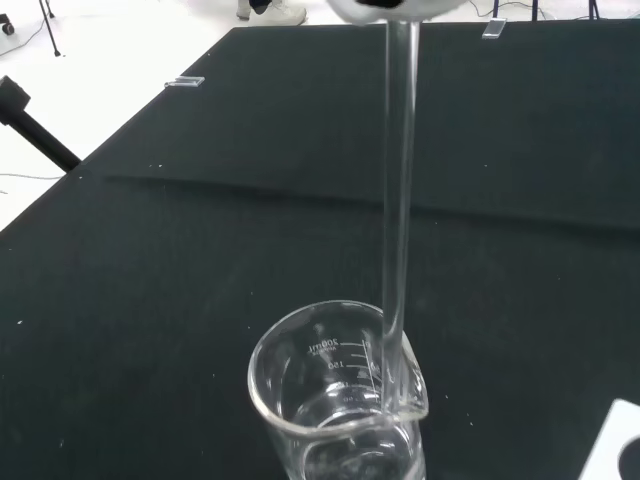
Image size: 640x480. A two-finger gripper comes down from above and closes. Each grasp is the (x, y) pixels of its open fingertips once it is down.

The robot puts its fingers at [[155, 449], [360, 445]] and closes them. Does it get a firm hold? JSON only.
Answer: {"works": false, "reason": "finger_hits_object"}

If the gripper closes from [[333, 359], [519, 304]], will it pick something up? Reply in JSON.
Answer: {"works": false, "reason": "finger_hits_object"}

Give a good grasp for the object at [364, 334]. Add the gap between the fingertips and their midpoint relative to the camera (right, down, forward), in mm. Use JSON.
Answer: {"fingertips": [[238, 434], [439, 373]], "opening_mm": 90, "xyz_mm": [7, 70, 263]}

